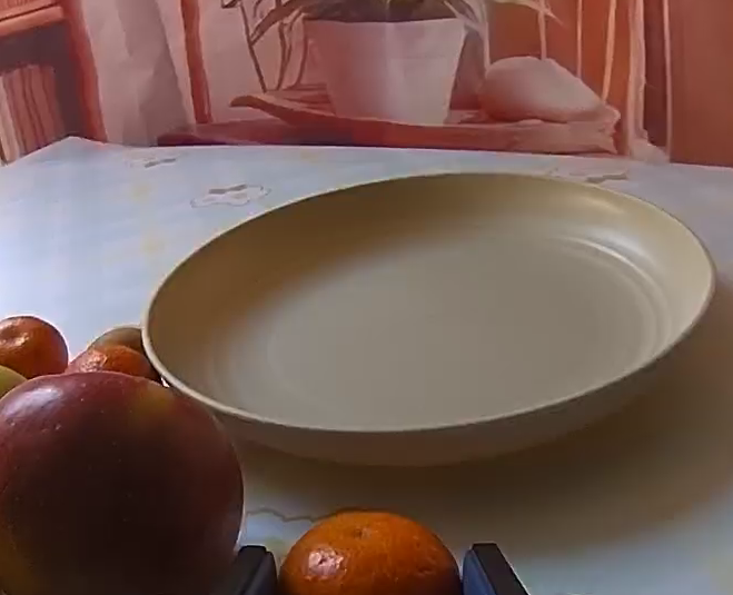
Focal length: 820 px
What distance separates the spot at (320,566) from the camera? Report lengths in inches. Around 5.3 inches
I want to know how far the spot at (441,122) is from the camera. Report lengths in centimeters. Around 63.3 centimeters
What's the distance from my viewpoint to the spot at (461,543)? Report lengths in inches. Around 7.9 inches
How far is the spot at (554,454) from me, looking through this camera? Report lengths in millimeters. Around 229 millimeters
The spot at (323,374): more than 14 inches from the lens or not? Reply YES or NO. NO
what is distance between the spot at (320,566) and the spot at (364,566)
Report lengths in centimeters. Around 0.8 centimeters
